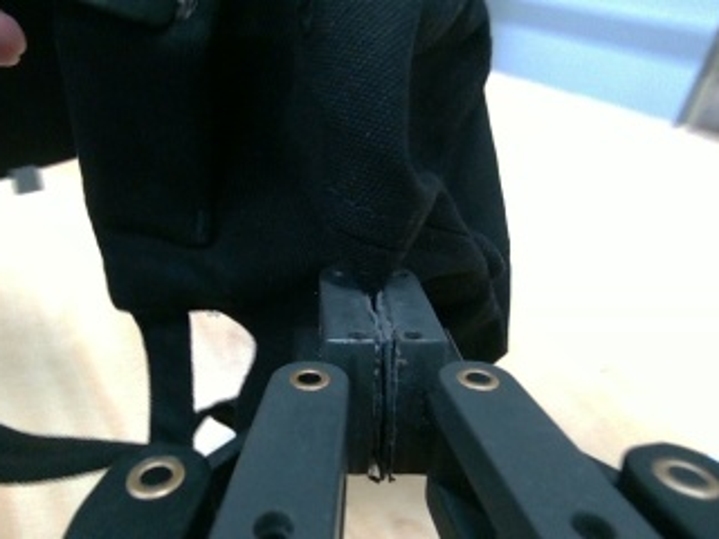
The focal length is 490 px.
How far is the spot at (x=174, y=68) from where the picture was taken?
~8.7 centimetres

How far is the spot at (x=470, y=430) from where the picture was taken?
~6.2 centimetres

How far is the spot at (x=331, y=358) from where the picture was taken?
~8.1 centimetres

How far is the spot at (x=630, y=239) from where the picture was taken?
~34.1 centimetres

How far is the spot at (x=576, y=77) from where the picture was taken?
~141.1 centimetres

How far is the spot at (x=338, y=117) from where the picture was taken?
~8.3 centimetres

